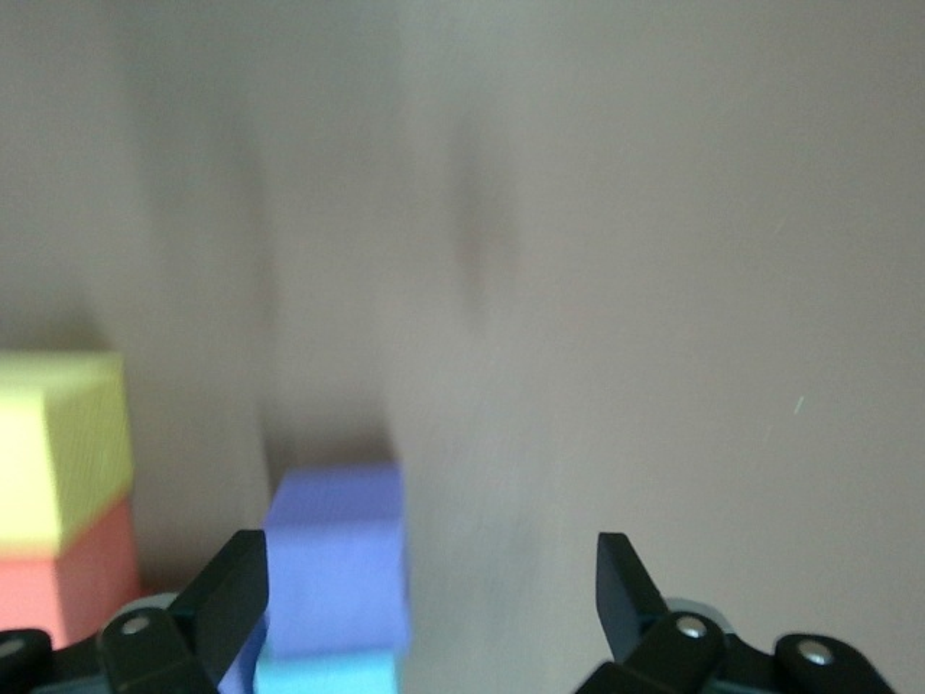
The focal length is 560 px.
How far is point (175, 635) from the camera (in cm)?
10.1
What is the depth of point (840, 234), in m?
0.282
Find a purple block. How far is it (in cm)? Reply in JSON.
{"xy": [336, 524], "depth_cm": 22.2}
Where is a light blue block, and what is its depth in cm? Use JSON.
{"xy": [357, 673], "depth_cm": 22.3}
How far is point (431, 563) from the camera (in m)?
0.299
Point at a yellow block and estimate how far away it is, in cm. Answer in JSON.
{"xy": [65, 448], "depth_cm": 22.5}
